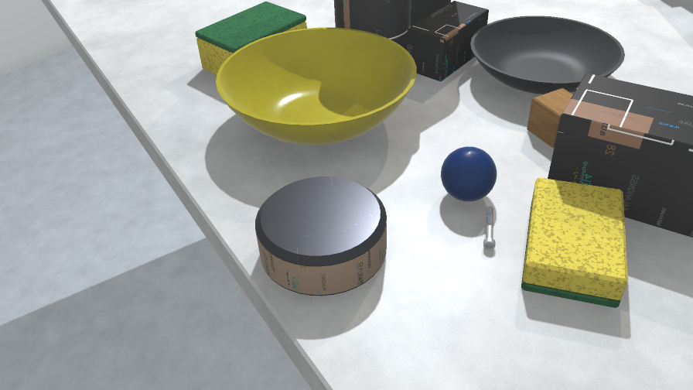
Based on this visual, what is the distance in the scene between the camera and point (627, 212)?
430mm

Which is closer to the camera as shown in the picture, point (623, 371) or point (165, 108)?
point (623, 371)

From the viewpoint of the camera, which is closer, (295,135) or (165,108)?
(295,135)

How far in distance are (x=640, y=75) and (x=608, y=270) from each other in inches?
11.82

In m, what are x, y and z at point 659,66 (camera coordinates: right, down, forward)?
(0.303, -0.125, 0.599)

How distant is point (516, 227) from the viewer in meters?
0.431

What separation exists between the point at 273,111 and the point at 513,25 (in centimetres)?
26.2

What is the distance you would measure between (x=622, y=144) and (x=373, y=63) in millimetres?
243

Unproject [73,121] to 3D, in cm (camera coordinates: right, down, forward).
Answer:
(-102.7, -27.5, 232.3)

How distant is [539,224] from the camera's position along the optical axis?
39.6cm

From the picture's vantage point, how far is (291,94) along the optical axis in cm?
57.3

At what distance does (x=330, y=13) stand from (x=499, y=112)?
0.898 ft

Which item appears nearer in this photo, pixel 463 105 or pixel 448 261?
pixel 448 261

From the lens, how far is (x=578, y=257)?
37.3 cm

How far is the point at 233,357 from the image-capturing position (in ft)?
4.836

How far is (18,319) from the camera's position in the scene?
5.221 ft

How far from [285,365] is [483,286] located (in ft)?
3.738

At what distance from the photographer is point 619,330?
36.0cm

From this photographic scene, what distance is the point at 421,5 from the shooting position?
2.153 feet

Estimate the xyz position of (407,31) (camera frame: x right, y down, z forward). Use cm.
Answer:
(5.8, -15.5, 58.4)

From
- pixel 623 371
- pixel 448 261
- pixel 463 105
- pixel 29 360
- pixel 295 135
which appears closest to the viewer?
pixel 623 371

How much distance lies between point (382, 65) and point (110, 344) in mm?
1234

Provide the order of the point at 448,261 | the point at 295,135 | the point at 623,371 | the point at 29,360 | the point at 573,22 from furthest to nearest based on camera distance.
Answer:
the point at 29,360
the point at 573,22
the point at 295,135
the point at 448,261
the point at 623,371
